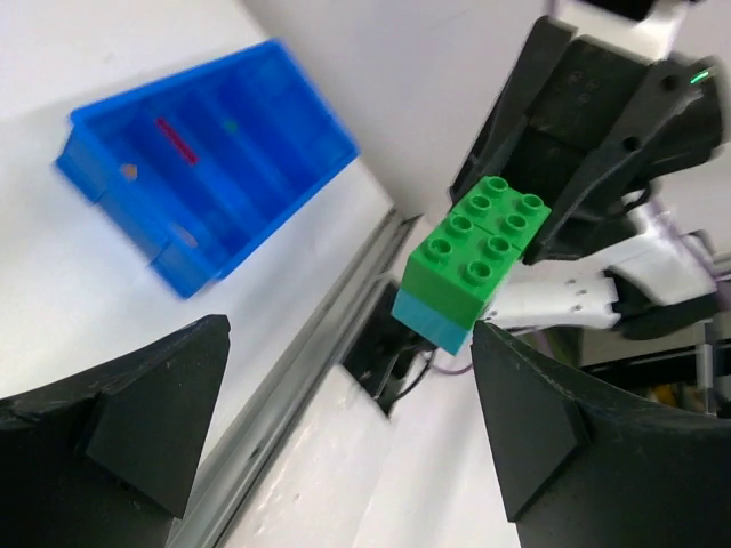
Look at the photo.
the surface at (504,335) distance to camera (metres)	0.124
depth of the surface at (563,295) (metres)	0.554
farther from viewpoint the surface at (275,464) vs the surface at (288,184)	surface at (288,184)
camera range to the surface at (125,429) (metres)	0.087
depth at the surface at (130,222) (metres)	0.442
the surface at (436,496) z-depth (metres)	0.674
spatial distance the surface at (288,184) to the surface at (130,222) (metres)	0.257
